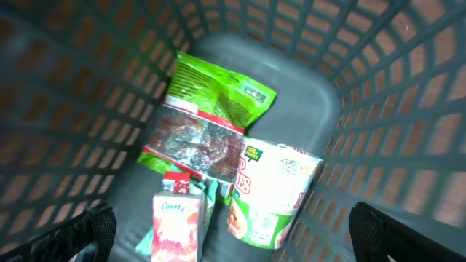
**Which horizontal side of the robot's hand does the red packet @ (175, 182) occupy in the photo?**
Left

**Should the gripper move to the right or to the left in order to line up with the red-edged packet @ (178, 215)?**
Left

